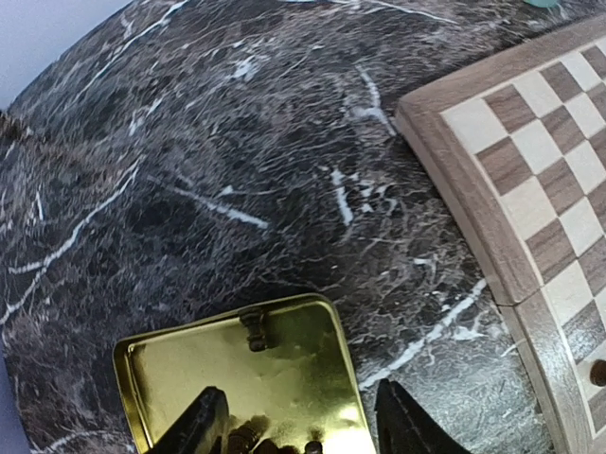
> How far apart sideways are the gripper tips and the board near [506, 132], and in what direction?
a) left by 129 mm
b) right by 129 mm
b
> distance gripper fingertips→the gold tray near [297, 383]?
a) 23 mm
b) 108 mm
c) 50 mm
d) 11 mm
b
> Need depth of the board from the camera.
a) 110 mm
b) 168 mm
b
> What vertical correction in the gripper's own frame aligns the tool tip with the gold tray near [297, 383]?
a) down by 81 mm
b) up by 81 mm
a
